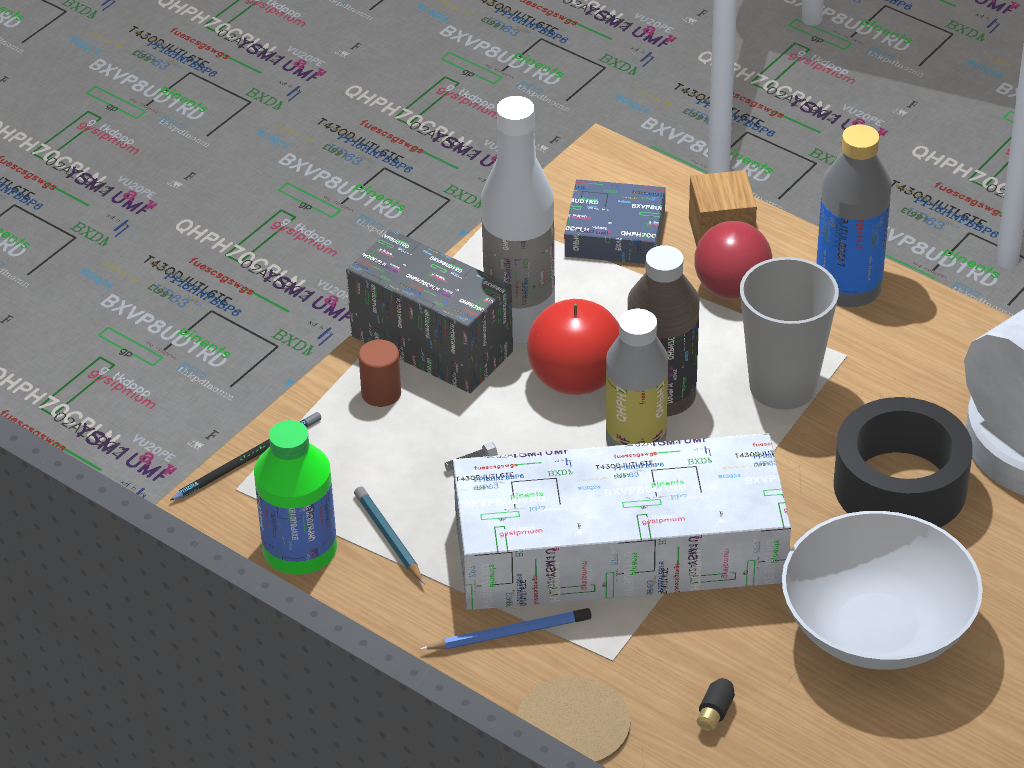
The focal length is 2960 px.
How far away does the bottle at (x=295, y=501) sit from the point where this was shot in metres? around 2.27 m
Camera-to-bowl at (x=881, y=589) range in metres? around 2.30 m
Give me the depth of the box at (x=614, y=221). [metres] around 2.58 m
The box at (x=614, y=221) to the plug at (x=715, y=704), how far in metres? around 0.54 m
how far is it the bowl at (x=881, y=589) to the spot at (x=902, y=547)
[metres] around 0.04 m
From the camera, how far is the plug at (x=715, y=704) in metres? around 2.20 m
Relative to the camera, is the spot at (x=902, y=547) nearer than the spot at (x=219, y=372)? yes
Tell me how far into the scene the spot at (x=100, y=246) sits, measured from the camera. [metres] around 3.72 m
